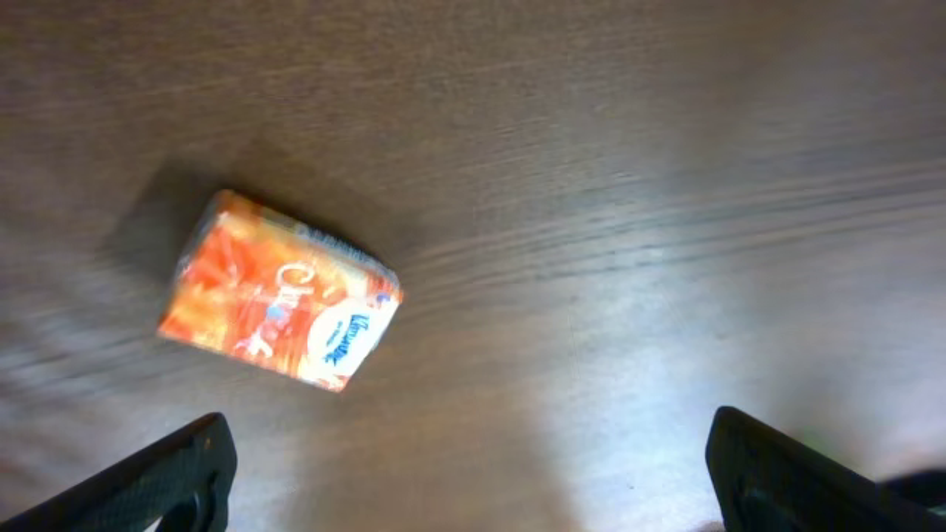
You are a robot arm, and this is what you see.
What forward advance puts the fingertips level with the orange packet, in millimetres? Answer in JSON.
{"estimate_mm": 78}
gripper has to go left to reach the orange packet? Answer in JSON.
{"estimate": true}
